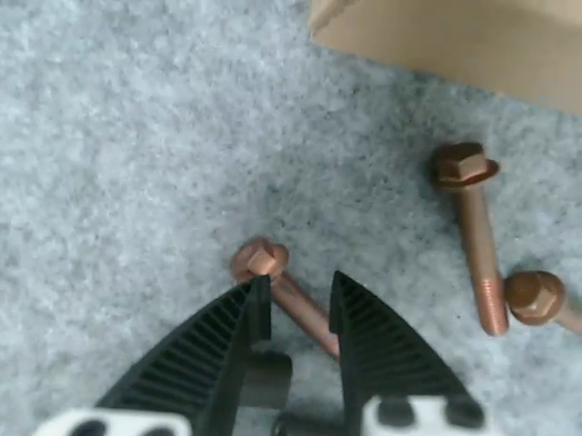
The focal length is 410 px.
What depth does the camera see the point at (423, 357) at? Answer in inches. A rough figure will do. 3 in.
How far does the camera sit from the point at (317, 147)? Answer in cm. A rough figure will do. 13 cm.
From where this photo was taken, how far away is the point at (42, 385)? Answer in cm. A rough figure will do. 14 cm.
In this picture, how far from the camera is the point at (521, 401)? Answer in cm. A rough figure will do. 17 cm.
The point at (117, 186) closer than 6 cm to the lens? No.
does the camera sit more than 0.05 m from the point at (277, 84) Yes.
